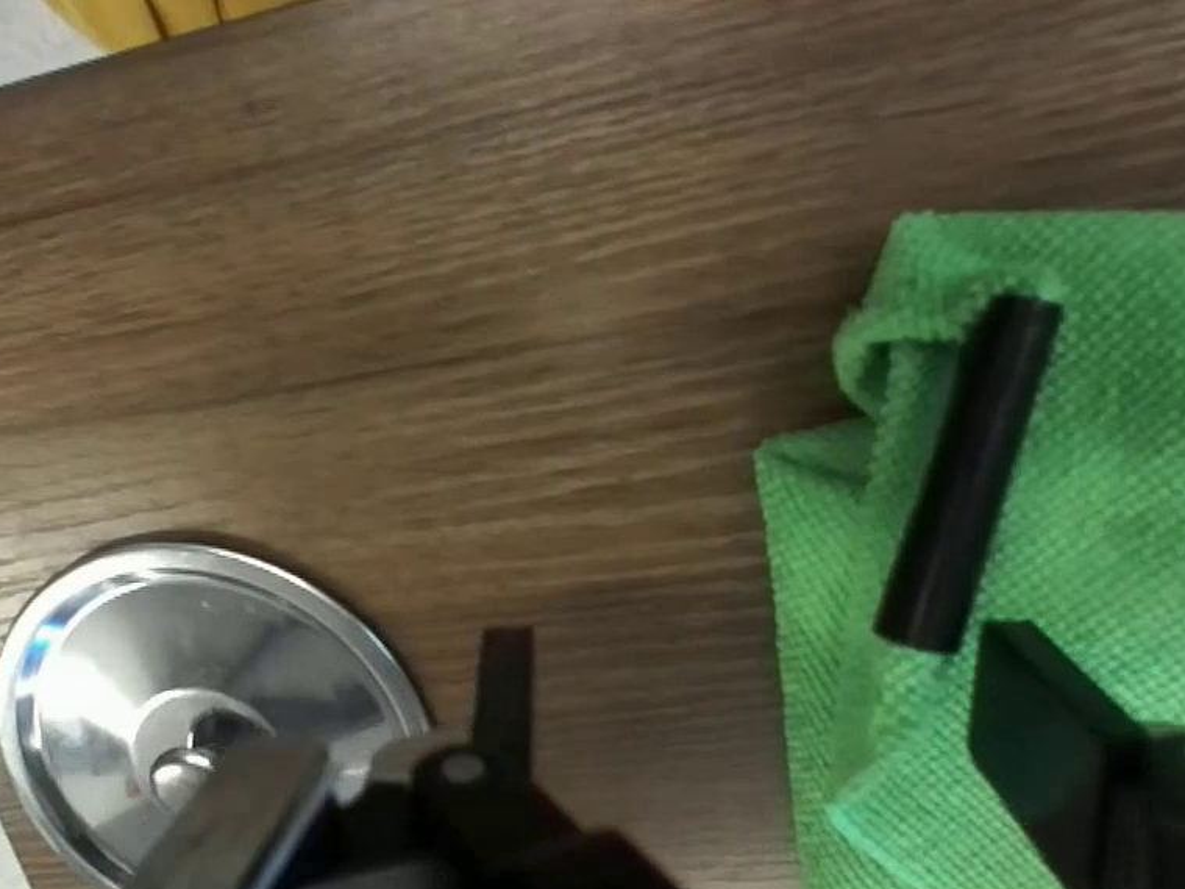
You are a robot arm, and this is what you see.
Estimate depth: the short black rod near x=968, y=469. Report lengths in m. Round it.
0.17 m
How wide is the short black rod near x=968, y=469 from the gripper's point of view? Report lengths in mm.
12 mm
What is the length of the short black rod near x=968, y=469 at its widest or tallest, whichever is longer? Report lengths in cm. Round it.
5 cm
